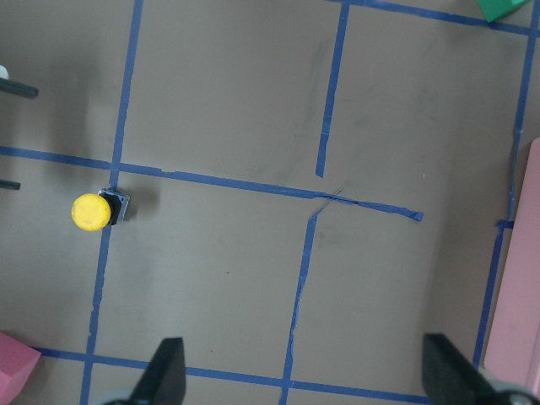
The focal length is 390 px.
Input: Does the pink cube at 19,358 appear on the left or right relative to the tool tip?
Output: left
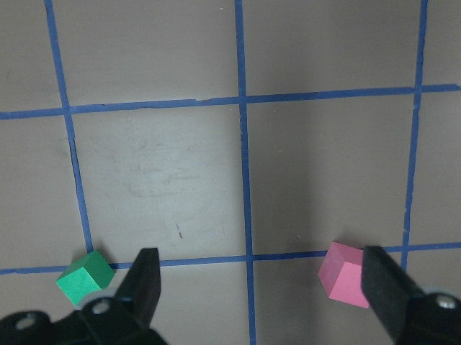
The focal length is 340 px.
Input: Does the pink cube at 340,273 appear on the left or right relative to the tool tip?
Output: right
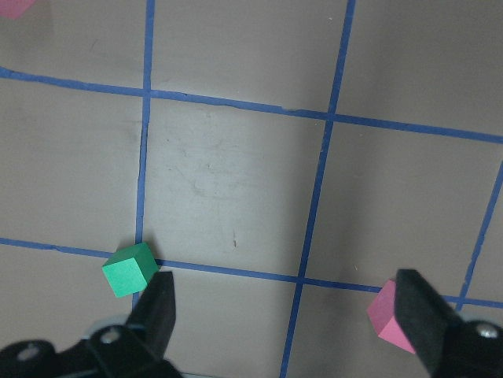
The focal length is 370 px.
Input: Does the pink cube at 381,309 appear on the left or right relative to the tool tip?
Output: right
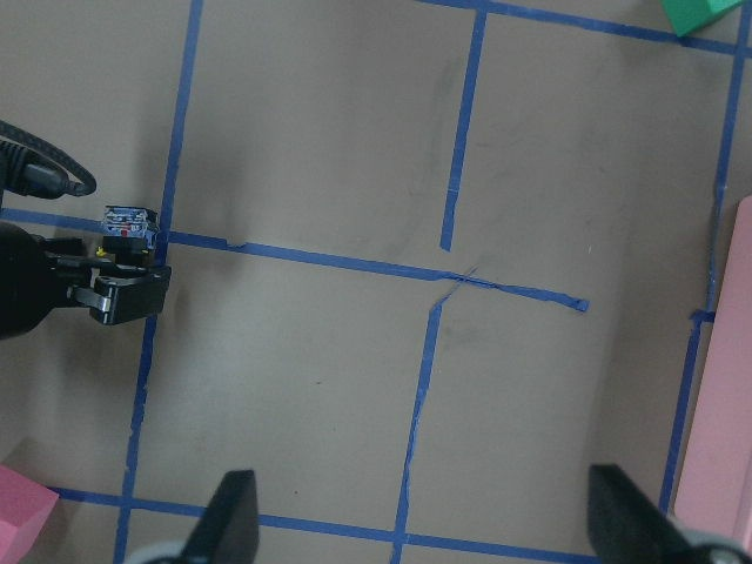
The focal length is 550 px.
Input: Does the pink cube at 27,504 appear on the left or right relative to the tool tip?
Output: left
